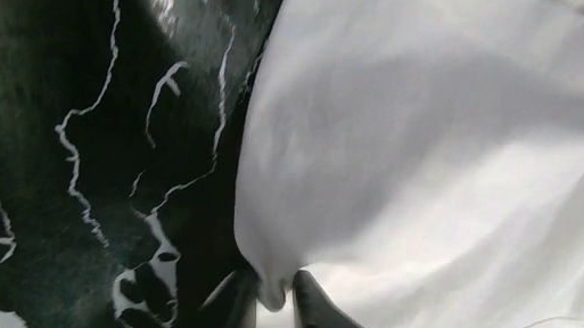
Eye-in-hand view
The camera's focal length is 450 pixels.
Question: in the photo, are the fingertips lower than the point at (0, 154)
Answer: Yes.

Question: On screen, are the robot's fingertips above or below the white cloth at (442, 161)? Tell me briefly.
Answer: In the picture, the robot's fingertips are below the white cloth at (442, 161).

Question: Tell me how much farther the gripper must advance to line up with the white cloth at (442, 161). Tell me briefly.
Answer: Around 0.050m to go.

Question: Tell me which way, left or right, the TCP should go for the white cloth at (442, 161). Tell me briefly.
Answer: I'm going with right.

